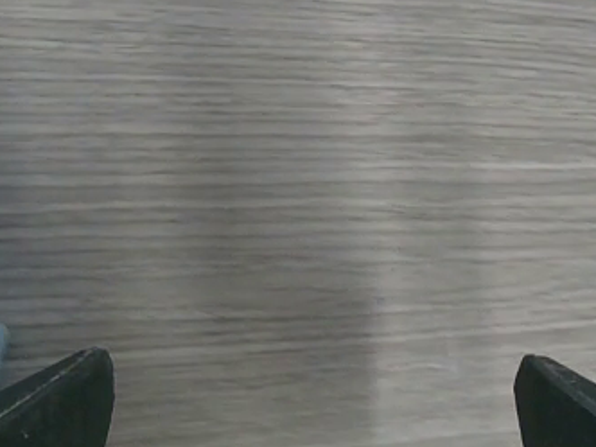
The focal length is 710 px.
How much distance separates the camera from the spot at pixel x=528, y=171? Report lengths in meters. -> 0.215 m
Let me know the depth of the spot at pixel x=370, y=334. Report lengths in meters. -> 0.198 m
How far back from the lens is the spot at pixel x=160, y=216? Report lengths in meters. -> 0.187 m
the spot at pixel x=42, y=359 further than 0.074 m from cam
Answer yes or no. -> yes
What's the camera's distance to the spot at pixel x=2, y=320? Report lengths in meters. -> 0.175 m
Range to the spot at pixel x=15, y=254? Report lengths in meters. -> 0.177 m
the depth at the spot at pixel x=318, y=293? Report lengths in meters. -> 0.195 m
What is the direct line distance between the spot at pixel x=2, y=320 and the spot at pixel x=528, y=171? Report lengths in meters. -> 0.155 m
